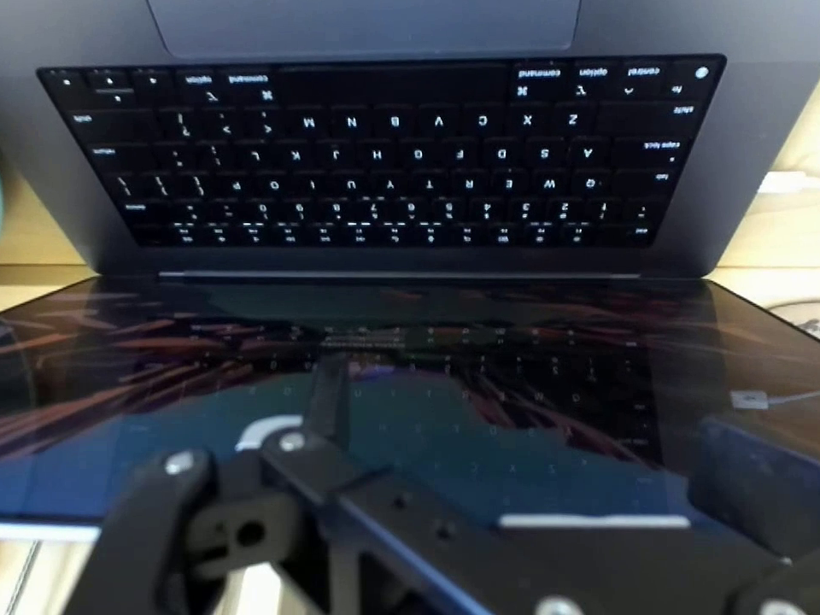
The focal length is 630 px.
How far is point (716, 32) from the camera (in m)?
0.23
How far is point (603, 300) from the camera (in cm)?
32.7
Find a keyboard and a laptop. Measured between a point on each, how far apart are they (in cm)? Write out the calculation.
Keyboard: at (380, 155), depth ≈ 28.7 cm
Laptop: at (414, 189), depth ≈ 30.3 cm
Offset in the image plane ≈ 2.0 cm
Depth offset = 30.3 - 28.7 = 1.6 cm
Straight-line distance = √(offset in the image plane² + depth offset²) = √(2.0² + 1.6²) = 2.6 cm
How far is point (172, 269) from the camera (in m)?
0.36
